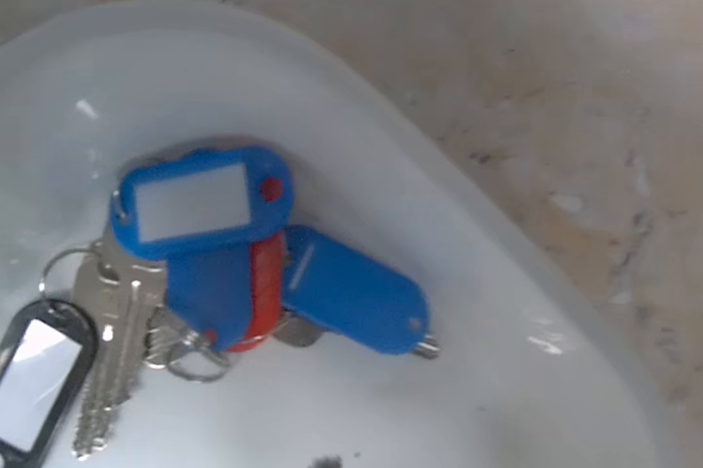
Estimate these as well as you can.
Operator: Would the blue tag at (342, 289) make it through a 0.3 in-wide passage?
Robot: No
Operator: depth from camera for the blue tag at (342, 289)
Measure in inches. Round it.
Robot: 6
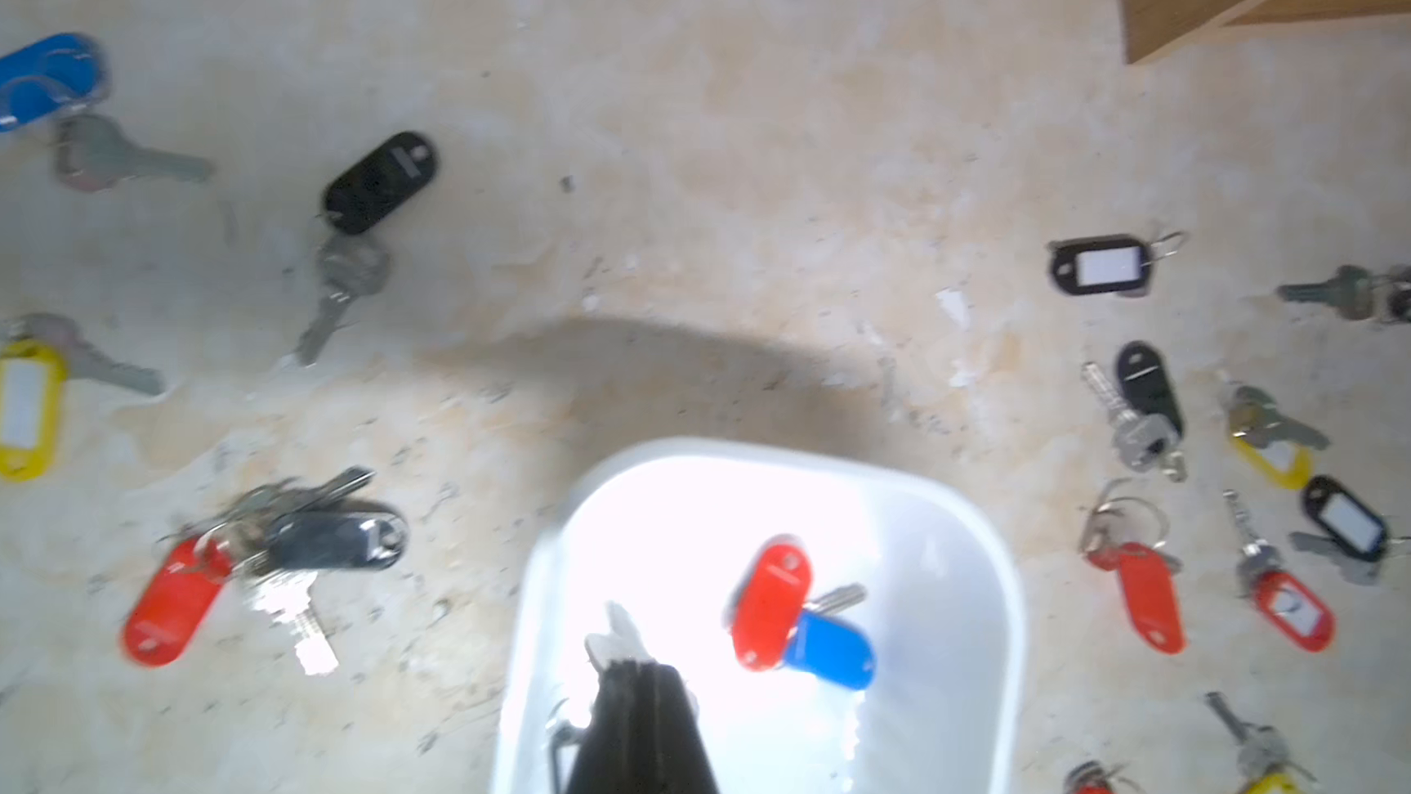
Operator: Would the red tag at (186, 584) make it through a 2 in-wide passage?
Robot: Yes
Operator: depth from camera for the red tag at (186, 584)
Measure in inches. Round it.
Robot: 8
